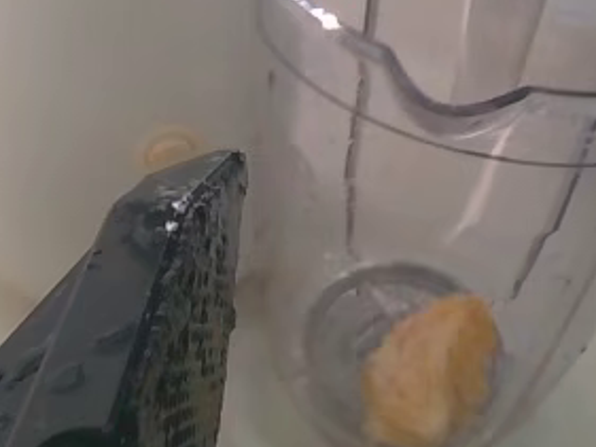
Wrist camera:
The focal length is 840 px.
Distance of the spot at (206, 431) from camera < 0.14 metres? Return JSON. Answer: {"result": true}
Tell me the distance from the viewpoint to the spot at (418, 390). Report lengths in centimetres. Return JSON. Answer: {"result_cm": 27.7}
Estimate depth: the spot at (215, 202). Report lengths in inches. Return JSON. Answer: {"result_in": 3.5}
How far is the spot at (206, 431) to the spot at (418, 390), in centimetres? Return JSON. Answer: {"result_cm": 20.5}
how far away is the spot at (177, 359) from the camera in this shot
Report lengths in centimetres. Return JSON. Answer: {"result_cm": 7.2}
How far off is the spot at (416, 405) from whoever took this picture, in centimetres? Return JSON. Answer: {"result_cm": 28.2}
